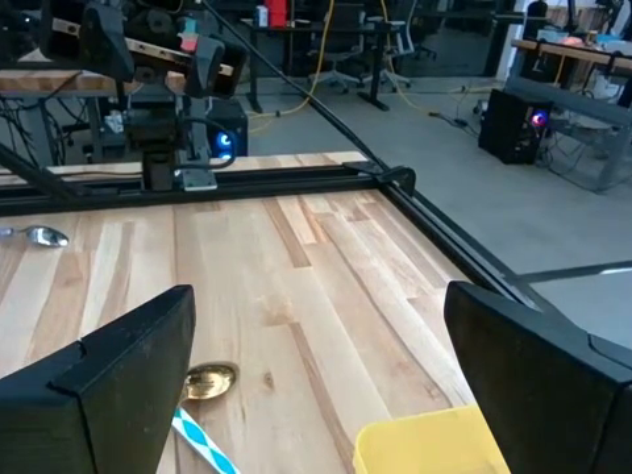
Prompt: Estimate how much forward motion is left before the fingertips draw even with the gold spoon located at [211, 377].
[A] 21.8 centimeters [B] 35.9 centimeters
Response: [A]

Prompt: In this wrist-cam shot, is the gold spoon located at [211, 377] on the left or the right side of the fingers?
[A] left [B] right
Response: [A]

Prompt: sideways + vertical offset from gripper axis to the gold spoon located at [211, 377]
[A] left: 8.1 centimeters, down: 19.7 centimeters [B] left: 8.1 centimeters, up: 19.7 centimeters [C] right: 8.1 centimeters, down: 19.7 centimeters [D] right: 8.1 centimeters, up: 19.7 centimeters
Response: [A]

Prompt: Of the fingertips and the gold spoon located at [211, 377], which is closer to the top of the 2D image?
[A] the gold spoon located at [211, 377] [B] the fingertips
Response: [B]

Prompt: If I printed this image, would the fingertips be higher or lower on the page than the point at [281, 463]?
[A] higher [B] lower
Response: [A]

